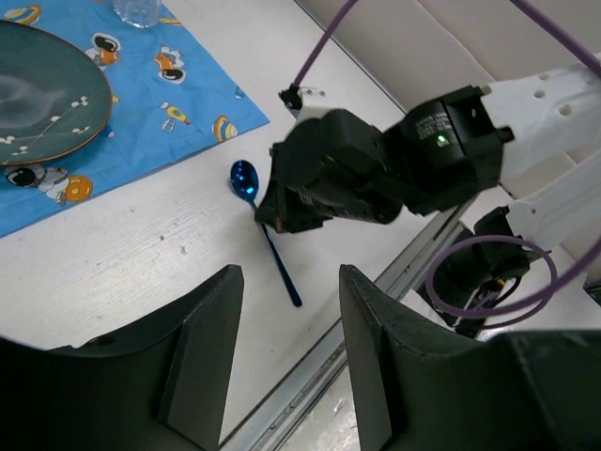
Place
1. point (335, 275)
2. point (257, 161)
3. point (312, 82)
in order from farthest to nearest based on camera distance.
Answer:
point (312, 82) → point (257, 161) → point (335, 275)

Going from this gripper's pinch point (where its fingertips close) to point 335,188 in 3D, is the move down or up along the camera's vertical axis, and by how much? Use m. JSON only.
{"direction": "up", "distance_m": 0.049}

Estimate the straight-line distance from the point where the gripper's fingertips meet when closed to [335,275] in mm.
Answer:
348

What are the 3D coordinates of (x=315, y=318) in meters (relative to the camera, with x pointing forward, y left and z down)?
(0.448, -0.015, 0.107)

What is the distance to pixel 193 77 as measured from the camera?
556mm

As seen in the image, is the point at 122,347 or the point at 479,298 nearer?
the point at 122,347

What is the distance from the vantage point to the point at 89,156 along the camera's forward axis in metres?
0.43

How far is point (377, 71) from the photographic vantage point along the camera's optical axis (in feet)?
2.68

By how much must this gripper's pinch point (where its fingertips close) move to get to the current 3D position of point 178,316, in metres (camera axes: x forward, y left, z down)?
(-0.060, 0.025, 0.005)

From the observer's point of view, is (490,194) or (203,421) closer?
(203,421)

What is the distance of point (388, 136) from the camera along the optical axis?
31.5cm

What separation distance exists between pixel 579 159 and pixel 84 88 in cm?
79.4

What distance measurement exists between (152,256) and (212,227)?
0.08 metres

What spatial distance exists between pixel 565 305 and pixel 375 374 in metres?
0.75

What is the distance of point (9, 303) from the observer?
0.33 metres

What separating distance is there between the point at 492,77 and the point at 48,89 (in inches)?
28.03

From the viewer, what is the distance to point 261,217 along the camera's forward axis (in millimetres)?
458

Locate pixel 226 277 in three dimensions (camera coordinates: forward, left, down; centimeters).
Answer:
(12.4, 2.6, 1.6)

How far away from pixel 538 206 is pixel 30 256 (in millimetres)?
552

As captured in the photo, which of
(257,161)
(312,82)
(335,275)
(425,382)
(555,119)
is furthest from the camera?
(312,82)

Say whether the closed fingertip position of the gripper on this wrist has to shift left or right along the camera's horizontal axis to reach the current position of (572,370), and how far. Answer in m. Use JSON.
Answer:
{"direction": "right", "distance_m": 0.029}

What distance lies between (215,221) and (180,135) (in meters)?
0.14

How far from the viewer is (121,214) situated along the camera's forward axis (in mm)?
411

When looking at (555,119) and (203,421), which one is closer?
(203,421)

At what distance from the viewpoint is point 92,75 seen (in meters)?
0.45

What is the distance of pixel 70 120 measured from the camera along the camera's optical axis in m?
0.43

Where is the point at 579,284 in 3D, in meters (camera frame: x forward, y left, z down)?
(0.716, -0.546, 0.105)
